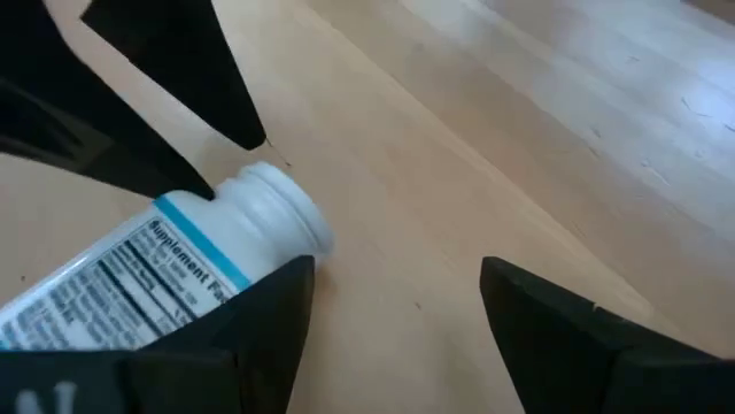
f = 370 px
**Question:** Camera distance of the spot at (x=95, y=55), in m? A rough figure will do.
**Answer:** The depth is 0.21 meters.

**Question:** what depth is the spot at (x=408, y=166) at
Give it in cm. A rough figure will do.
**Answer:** It's roughly 17 centimeters from the lens.

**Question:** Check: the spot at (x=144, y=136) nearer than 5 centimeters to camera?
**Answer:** No

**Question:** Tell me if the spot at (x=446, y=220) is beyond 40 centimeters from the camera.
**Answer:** No

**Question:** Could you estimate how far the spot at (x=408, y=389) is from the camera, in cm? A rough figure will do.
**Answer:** It's roughly 12 centimeters from the lens.

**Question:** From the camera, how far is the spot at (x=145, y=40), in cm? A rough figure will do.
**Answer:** The spot at (x=145, y=40) sits about 13 centimeters away.

